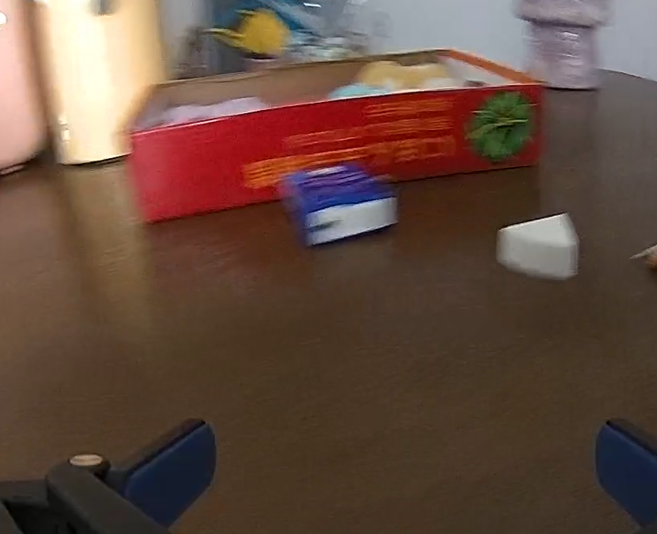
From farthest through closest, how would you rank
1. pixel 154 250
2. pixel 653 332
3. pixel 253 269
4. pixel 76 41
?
pixel 76 41, pixel 154 250, pixel 253 269, pixel 653 332

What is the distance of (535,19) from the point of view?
0.738m

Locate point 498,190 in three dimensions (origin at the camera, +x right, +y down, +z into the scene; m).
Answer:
(0.125, -0.057, 0.432)

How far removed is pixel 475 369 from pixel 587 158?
31.8cm

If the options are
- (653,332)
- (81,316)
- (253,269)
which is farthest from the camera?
(253,269)

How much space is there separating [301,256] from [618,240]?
0.197 metres

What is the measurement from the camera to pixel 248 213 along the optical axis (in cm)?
43.2

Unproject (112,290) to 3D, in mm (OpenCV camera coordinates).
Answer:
(-133, 14, 352)

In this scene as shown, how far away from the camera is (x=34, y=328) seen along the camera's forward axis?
1.051 feet

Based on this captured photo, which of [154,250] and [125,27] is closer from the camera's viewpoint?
[154,250]

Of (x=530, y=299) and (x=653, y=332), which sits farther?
(x=530, y=299)

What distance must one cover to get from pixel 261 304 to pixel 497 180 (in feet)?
0.754

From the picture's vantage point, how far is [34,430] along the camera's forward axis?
0.790 ft

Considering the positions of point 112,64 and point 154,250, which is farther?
point 112,64

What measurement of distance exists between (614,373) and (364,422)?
11.1 centimetres

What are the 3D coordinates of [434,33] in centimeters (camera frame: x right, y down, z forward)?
(29.7, -68.5, 164.3)

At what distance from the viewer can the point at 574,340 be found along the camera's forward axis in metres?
0.261

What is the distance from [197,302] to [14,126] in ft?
1.441

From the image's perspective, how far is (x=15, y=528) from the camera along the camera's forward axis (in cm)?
6.9

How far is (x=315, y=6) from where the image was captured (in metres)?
2.849

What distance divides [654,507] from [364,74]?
565 mm

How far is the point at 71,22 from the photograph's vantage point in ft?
1.786

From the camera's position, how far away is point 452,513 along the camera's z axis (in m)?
0.184
